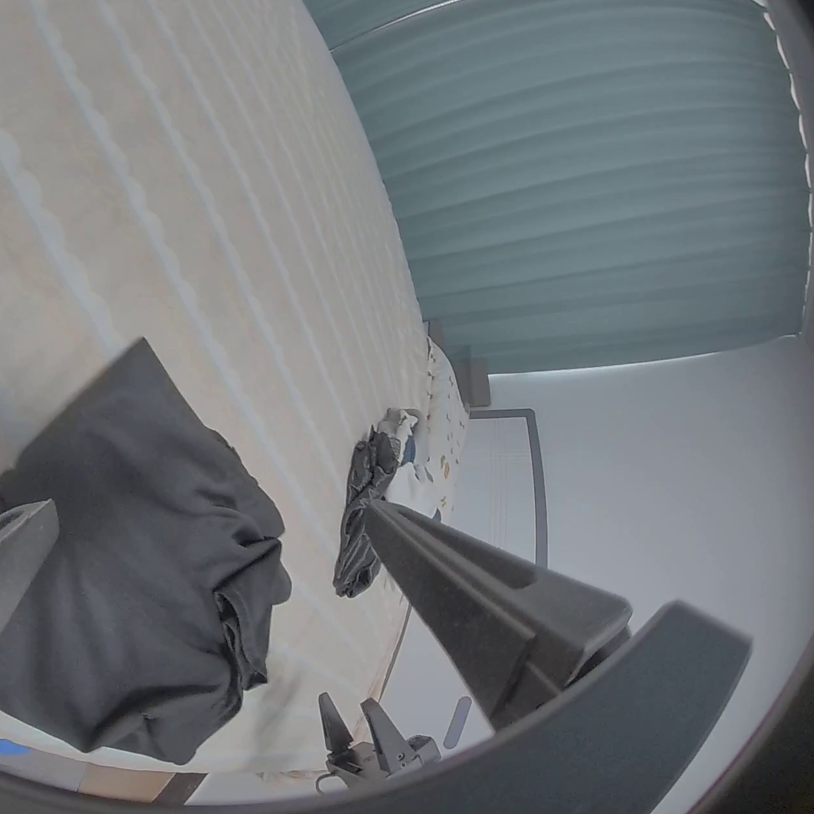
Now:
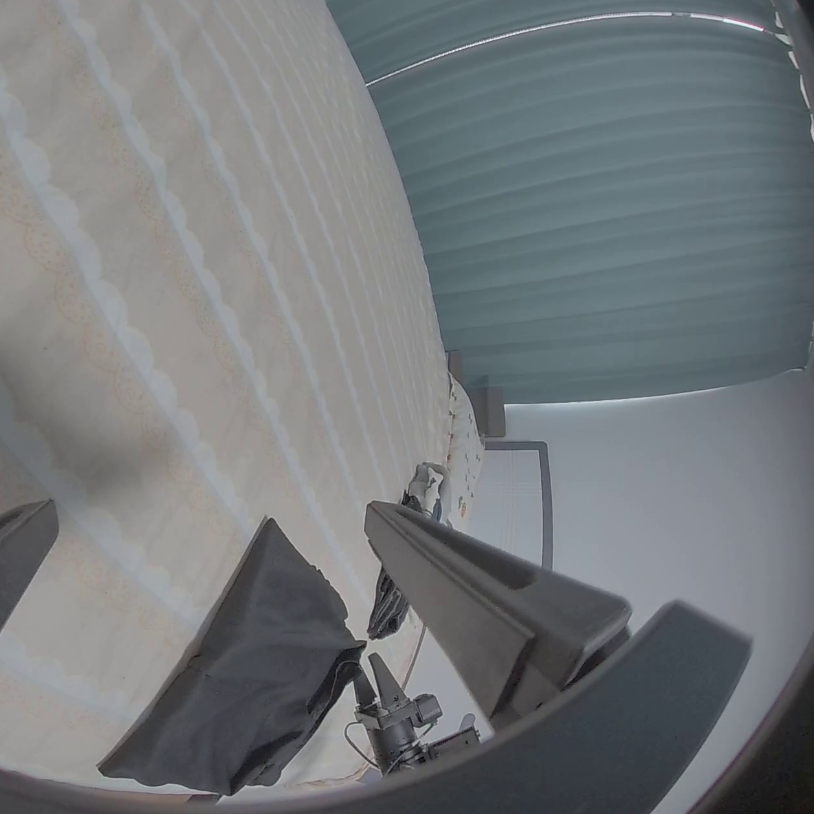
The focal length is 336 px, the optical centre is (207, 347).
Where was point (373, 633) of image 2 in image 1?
[340, 587]
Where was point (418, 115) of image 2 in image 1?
[394, 74]
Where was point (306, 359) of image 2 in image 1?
[214, 192]
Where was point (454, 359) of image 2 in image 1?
[434, 328]
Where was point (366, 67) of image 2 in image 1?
[344, 27]
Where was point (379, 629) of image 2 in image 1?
[347, 582]
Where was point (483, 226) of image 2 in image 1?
[463, 185]
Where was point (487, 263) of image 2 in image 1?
[468, 225]
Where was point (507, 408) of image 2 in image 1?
[492, 378]
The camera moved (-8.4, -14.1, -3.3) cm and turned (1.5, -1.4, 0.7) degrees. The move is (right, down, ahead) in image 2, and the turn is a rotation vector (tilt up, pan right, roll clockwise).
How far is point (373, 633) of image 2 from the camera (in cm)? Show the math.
Match in image 1: (340, 587)
Lens distortion: too large to triangulate
Depth: about 44.6 cm
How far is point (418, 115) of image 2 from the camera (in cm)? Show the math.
Match in image 1: (394, 74)
Lens distortion: too large to triangulate
Depth: about 103.4 cm
